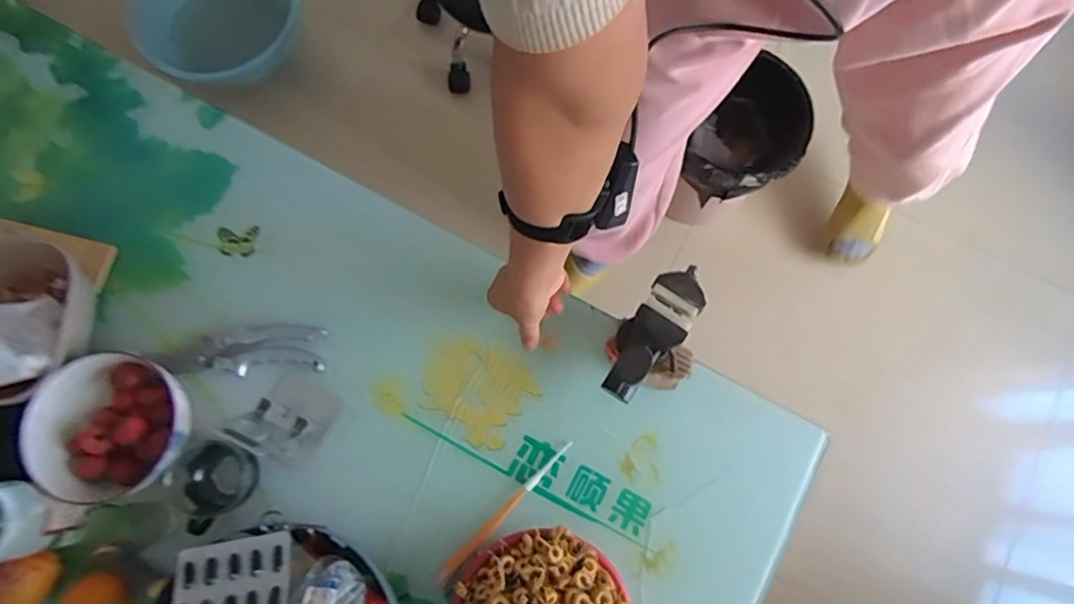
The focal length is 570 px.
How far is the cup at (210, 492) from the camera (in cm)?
62.1
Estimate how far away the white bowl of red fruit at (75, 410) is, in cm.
60.8
